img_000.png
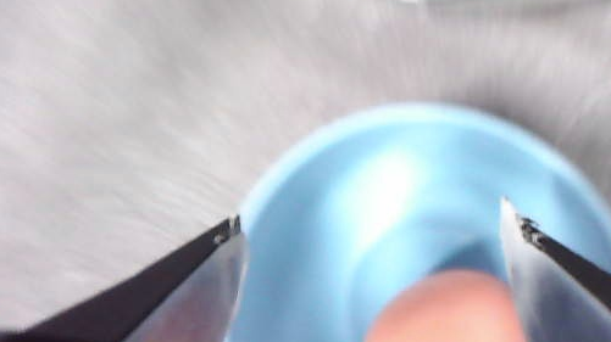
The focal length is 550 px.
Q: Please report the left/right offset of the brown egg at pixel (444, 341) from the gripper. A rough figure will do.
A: 2 centimetres to the right
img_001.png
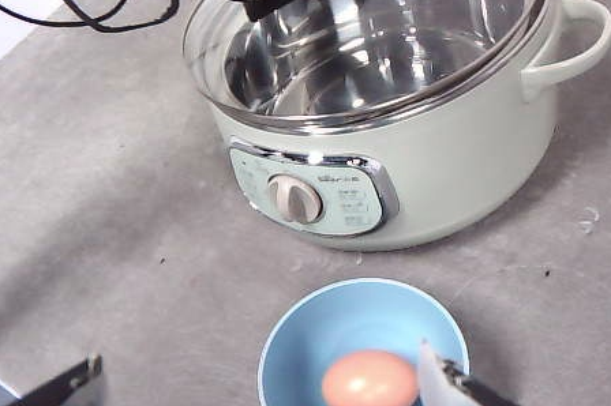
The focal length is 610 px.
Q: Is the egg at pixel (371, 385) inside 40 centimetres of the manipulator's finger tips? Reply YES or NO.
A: YES
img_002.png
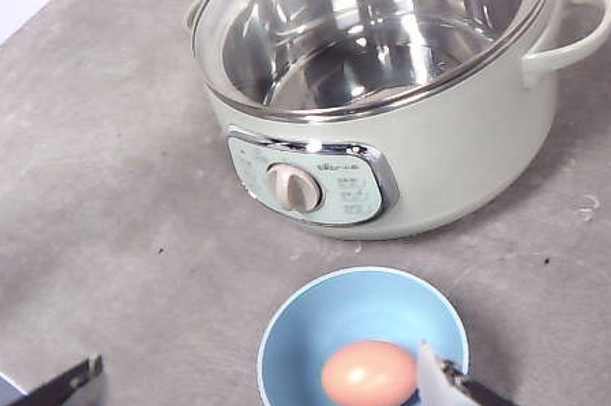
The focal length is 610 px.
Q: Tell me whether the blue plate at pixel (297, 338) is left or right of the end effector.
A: right
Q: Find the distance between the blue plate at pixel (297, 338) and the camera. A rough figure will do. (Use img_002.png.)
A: 39 centimetres
